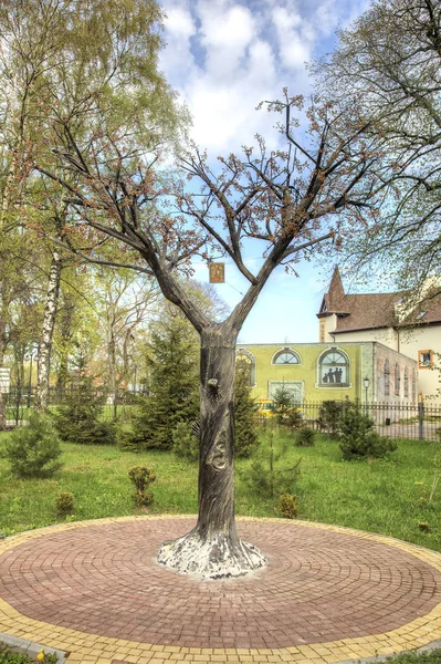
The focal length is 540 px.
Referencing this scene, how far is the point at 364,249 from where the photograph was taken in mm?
16875

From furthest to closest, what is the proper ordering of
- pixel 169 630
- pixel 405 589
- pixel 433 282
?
pixel 433 282, pixel 405 589, pixel 169 630

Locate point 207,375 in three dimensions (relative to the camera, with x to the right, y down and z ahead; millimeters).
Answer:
(-157, 517, 6426)

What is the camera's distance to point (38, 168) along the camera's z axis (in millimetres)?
7086

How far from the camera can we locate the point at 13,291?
25.0 meters

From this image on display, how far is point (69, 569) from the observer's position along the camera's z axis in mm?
5977

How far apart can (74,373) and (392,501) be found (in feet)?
44.1

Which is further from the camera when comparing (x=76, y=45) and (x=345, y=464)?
(x=76, y=45)

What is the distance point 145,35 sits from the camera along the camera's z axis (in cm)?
2034

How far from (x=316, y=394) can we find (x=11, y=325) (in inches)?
723

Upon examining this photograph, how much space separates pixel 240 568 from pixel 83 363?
14392 mm

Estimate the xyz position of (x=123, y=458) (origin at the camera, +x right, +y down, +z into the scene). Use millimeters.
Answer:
(-2838, 3693, 15844)

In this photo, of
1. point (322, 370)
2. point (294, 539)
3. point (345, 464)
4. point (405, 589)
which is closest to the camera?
point (405, 589)

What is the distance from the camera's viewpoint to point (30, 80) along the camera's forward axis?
16.8 meters

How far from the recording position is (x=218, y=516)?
6.27 metres

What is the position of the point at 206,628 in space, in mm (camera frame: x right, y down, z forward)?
(-119, 2444, 4488)

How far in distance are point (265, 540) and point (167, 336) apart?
37.9 ft

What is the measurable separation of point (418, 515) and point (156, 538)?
4.75 meters

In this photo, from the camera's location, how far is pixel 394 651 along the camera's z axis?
4.14 metres

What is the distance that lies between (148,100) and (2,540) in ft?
59.4

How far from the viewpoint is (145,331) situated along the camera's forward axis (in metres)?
42.8

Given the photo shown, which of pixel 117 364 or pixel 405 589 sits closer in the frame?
pixel 405 589

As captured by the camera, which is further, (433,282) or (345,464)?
(433,282)
